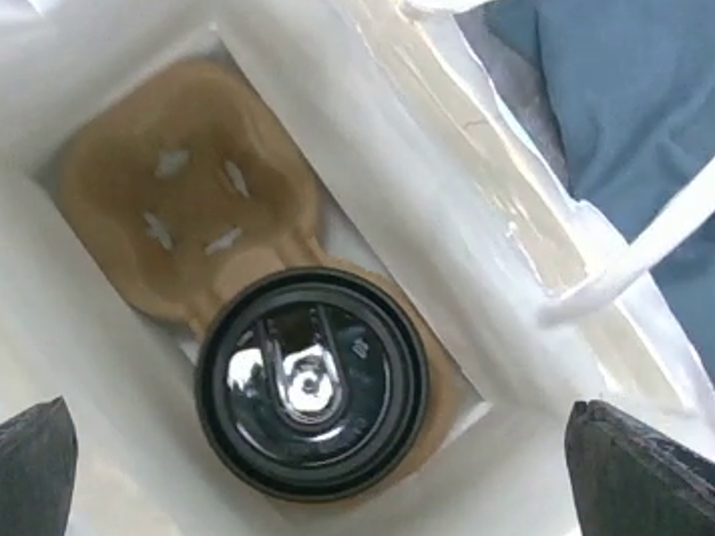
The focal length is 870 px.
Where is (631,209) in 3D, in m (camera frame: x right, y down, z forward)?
(0.152, -0.032, 0.489)

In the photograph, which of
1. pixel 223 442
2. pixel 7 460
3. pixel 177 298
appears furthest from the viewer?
pixel 177 298

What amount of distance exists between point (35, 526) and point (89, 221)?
0.294 metres

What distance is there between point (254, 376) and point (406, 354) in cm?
5.9

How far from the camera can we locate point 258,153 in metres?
0.403

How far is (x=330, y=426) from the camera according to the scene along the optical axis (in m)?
0.328

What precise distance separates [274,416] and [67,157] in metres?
0.163

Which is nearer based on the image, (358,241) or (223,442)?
(223,442)

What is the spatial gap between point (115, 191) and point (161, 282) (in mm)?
47

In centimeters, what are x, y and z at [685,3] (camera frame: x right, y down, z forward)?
(17.7, -14.2, 48.2)

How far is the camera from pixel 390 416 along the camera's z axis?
327 millimetres

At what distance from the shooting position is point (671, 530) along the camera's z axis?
0.105m

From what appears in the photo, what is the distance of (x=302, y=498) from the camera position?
320mm

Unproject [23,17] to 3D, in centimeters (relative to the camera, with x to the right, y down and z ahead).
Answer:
(-8.2, -6.1, 21.3)

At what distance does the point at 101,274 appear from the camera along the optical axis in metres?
0.393

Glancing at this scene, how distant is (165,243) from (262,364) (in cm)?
11.4

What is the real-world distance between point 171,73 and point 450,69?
0.689ft

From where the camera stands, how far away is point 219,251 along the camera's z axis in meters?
0.421

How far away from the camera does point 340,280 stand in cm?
33.7

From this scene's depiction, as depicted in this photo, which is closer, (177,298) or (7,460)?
(7,460)

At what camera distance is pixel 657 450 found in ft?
0.384

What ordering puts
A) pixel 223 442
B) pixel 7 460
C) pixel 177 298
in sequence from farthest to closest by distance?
pixel 177 298 > pixel 223 442 > pixel 7 460
